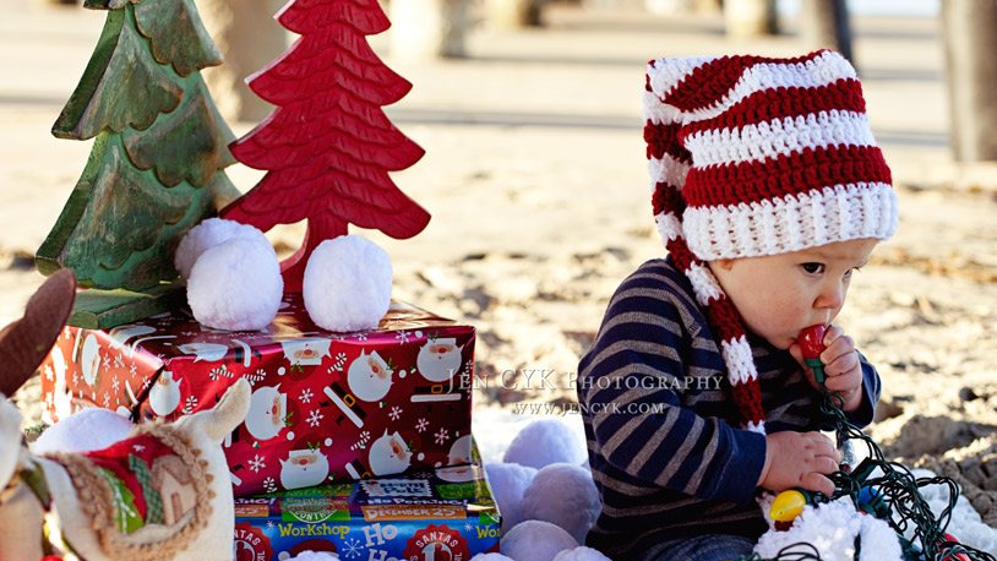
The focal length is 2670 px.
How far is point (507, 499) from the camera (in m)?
2.33
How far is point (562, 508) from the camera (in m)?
2.29
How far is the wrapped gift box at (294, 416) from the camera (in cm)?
221.1
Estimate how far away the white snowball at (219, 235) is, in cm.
229.4
